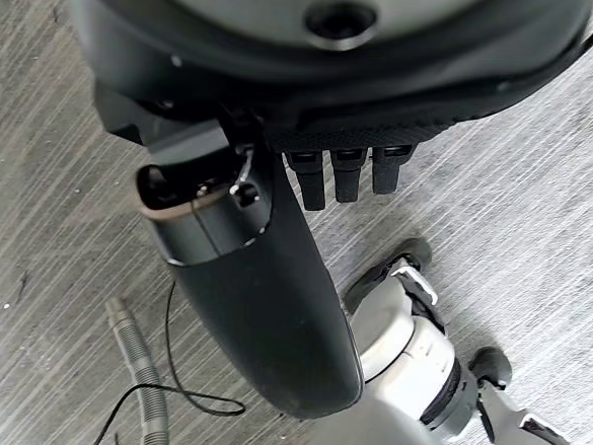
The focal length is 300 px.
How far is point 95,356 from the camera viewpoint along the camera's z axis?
68.8 centimetres

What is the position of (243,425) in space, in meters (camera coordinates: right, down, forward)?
(-0.108, 0.415, 0.619)

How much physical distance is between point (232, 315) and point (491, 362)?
0.620 metres

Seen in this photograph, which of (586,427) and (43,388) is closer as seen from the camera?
(586,427)

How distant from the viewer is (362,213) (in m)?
0.571

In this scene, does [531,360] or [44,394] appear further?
[44,394]

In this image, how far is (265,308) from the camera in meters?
0.075

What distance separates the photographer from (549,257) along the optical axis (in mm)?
518

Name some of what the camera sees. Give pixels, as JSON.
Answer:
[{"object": "floor", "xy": [62, 140]}]

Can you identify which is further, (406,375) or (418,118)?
(406,375)

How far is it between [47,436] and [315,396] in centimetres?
100.1

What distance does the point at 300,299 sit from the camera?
7.7cm

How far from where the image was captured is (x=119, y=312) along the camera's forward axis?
0.669 meters

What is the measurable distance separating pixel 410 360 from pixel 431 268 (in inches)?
14.01

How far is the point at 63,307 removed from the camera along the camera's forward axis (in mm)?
705

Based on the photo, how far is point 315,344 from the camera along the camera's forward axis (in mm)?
83

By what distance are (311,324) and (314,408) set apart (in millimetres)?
31

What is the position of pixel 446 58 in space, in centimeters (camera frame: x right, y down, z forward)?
(2.4, -2.6, 4.8)
